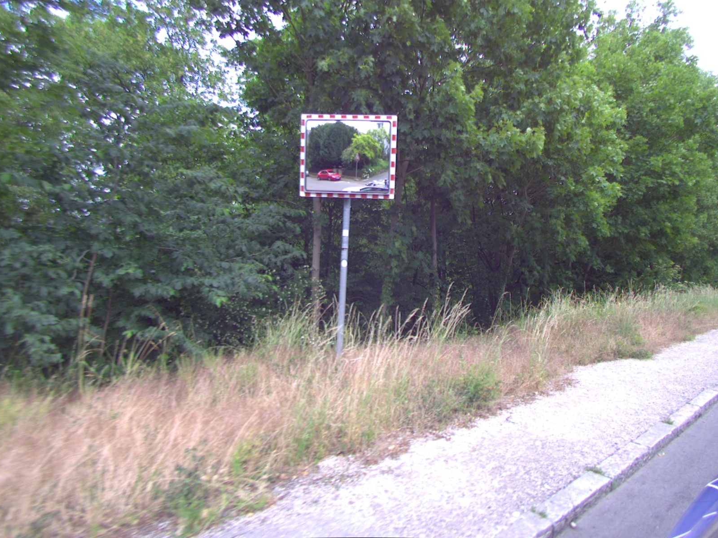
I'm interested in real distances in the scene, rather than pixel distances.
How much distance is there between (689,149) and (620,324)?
820 cm

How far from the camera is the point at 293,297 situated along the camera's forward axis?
8931 millimetres

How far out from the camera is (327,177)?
17.0 ft

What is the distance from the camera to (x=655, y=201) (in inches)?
641

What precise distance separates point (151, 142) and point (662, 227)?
1710 cm

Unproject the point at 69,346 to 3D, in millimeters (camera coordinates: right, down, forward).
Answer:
(-3316, 858, 5146)

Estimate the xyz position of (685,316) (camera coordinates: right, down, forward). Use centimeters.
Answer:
(766, 107, 1038)

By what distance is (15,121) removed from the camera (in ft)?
18.5

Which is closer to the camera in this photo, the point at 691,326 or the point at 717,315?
the point at 691,326

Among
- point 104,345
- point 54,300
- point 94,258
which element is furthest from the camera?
point 104,345

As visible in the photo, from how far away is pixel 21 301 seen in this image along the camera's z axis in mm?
4611

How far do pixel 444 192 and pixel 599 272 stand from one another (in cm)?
936

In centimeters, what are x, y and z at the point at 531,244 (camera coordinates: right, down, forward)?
(459, -64, 1174)

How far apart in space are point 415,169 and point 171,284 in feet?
17.8

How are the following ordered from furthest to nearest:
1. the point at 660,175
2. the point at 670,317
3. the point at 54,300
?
the point at 660,175
the point at 670,317
the point at 54,300

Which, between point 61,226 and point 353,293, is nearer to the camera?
point 61,226

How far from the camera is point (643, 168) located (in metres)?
13.7

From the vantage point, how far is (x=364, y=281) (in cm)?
1161

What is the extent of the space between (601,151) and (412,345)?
381 inches

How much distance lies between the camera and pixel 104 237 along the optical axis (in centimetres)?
532

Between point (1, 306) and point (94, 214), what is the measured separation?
5.75ft

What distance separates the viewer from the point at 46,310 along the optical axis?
4.93 meters

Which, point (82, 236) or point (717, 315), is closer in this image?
point (82, 236)
